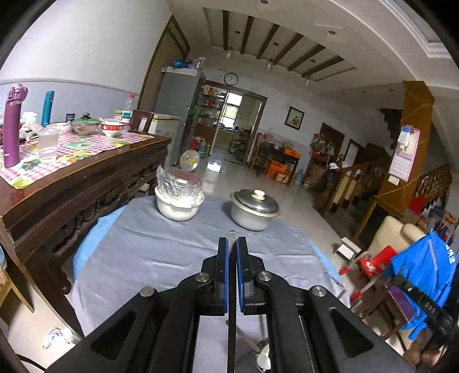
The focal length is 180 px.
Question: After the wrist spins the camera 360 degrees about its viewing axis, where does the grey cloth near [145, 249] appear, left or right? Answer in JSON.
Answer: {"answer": "left"}

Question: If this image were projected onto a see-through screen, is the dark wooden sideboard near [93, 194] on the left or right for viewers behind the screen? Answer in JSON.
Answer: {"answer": "right"}

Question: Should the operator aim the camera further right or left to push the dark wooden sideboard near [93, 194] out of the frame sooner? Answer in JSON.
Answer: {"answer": "right"}

